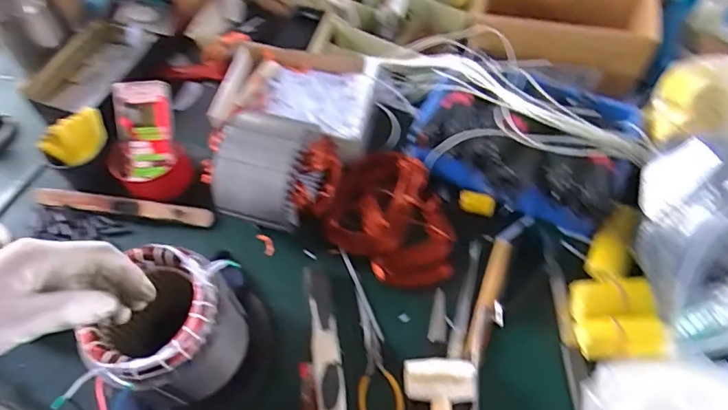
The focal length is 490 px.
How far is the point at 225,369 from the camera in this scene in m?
0.576

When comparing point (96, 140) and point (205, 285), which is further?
point (96, 140)

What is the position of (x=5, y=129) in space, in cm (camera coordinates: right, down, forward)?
(-65.1, -13.6, 88.8)

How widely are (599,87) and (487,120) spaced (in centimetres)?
27.1

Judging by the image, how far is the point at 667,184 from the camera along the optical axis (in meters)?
0.614

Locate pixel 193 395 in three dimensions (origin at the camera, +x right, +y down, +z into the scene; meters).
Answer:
(-0.196, 0.219, 0.563)

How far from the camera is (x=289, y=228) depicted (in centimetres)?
69.2

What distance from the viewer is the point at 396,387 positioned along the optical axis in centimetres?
62.4

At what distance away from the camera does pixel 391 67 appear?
2.902 ft

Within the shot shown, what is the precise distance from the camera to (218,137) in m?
0.677

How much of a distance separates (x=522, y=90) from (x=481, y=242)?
25.6 centimetres

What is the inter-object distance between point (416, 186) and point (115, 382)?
45.9 cm

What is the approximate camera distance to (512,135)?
0.676m

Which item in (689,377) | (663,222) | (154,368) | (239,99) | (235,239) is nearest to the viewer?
(154,368)

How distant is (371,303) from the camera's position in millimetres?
705

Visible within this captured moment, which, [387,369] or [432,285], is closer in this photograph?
[387,369]

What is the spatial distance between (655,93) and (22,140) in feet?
3.519

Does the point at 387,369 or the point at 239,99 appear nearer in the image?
the point at 387,369

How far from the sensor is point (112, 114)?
77.9 centimetres

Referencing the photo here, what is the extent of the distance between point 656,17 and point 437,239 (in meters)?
0.566

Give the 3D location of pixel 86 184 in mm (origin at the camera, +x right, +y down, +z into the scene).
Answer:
(-437, -33, 770)

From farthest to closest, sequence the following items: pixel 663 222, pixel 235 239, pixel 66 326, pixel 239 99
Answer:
pixel 239 99 > pixel 235 239 > pixel 663 222 > pixel 66 326

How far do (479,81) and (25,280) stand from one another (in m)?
0.653
